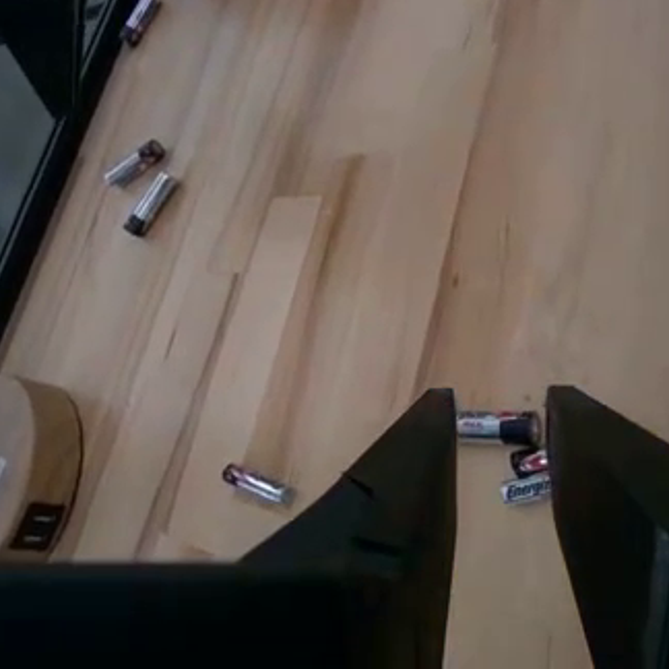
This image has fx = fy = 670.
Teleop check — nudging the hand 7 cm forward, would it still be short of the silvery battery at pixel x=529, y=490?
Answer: Yes
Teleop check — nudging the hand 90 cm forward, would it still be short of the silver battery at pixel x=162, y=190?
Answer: No
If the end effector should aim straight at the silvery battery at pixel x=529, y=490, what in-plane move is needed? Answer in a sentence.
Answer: The move is 2.9 cm right and 10.5 cm down.
